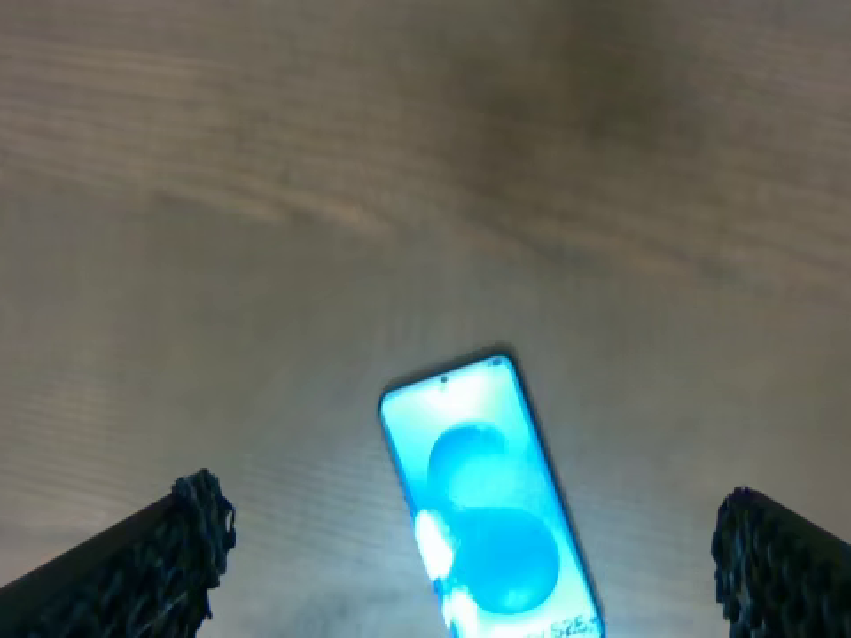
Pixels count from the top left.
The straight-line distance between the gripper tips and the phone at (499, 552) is 0.22 m.
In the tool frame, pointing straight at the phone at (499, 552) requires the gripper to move down.
